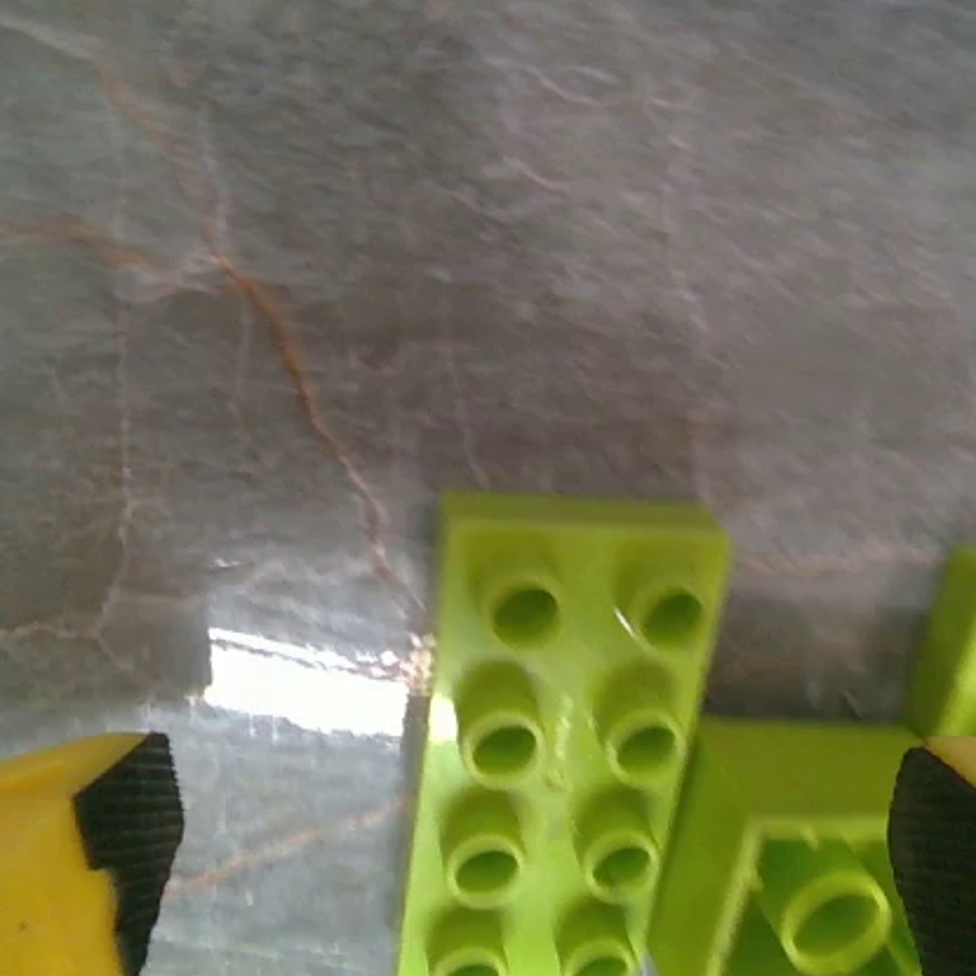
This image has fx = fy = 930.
**Would shifting the small green square brick at (779, 906) a little to the left in the picture bring it closer to the lime green Lego brick at (575, 600) there?**
yes

**If arms enter from the left and right edges of the photo and the nearer arm always does the grasp, should the left arm take the small green square brick at (779, 906)?**
no

